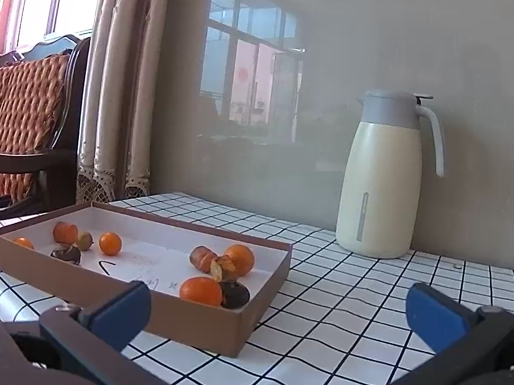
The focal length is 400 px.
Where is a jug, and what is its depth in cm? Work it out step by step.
Location: (379, 201)
Endpoints: (377, 257), (410, 93)
Size in pixels = sqrt((410 - 377)^2 + (257 - 93)^2) = 167 px
Physical size ≈ 27.5 cm
Distance = focal length * physical size / size in pixels = 400 * 27.5 / 167 = 65.9 cm
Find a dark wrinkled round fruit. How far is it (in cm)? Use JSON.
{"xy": [235, 294], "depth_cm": 40.9}
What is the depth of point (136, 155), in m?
0.93
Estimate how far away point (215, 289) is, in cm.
38.6
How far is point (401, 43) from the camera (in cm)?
69.6
